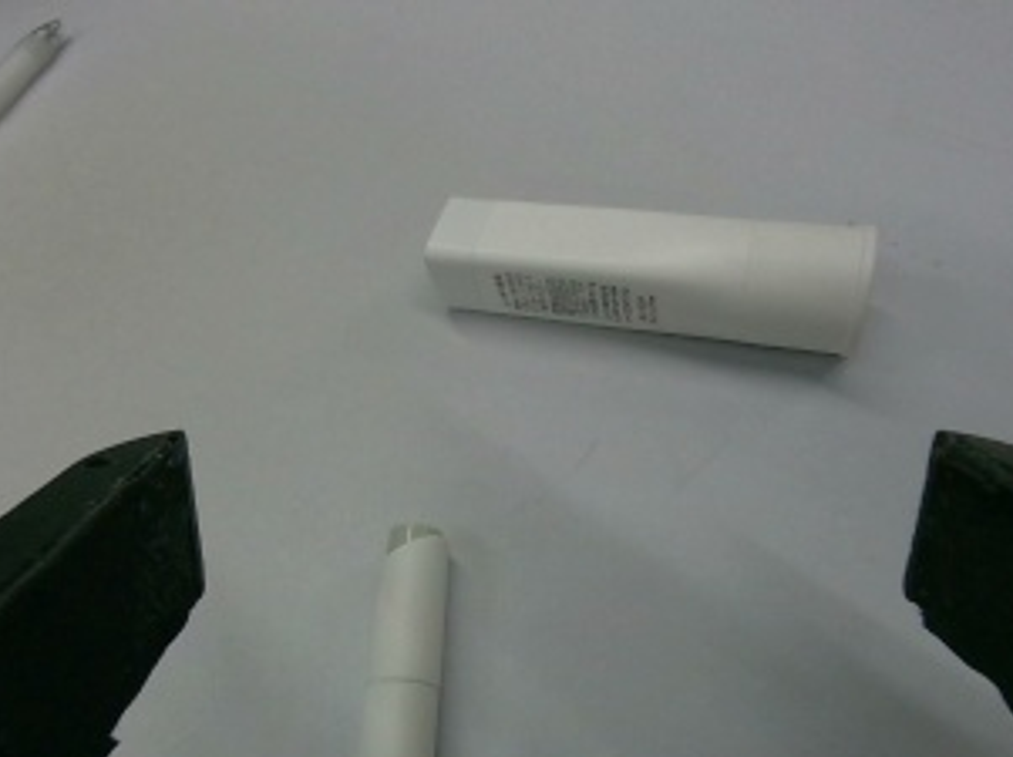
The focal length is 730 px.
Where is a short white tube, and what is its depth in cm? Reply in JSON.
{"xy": [651, 274], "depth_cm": 14.1}
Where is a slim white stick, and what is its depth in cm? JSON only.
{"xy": [402, 671], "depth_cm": 12.1}
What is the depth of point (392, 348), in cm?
17.1
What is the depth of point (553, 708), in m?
0.122
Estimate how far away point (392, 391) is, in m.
0.165
